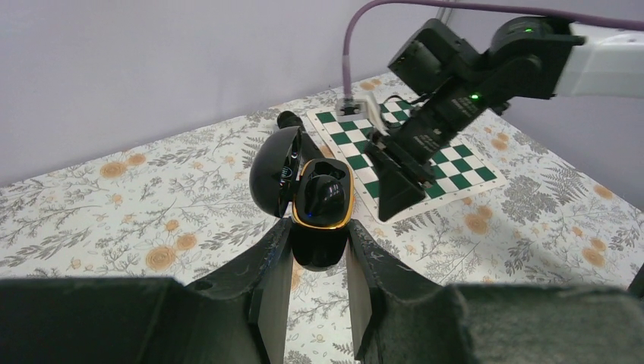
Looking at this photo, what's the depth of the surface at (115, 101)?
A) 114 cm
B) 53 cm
B) 53 cm
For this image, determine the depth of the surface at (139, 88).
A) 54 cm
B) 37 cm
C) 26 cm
A) 54 cm
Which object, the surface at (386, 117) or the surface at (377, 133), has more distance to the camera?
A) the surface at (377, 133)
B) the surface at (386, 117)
B) the surface at (386, 117)
